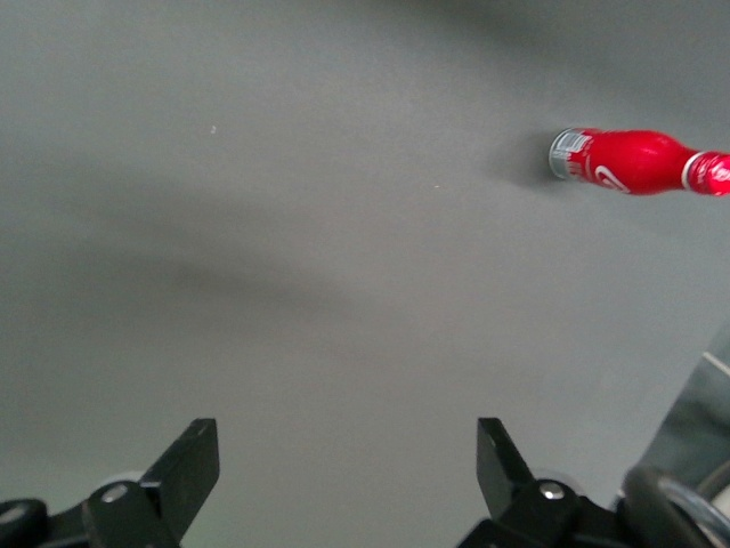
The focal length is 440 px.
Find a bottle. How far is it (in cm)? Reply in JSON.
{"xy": [637, 160], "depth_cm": 32.6}
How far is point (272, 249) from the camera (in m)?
0.435
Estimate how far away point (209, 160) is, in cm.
40.1
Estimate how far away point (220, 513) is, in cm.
53.2
